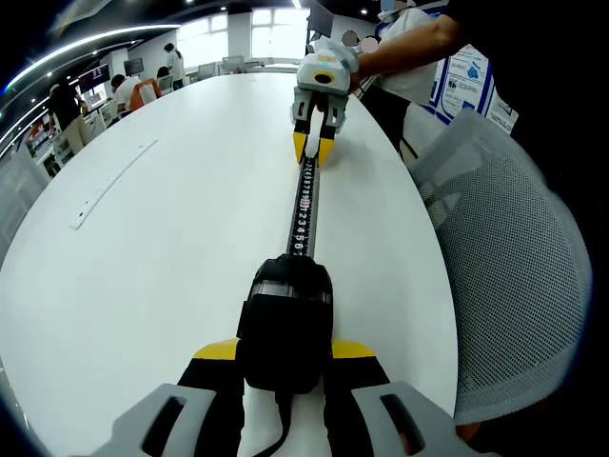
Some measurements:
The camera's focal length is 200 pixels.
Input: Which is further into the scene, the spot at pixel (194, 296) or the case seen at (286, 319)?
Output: The spot at pixel (194, 296).
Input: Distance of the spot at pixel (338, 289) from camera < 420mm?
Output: Yes.
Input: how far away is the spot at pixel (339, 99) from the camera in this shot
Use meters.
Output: 0.259m.
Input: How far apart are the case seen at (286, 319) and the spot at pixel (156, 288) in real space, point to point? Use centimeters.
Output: 16.6cm.
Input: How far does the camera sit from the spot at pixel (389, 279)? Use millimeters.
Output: 197mm.
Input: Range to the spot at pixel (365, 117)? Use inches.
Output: 20.9in.
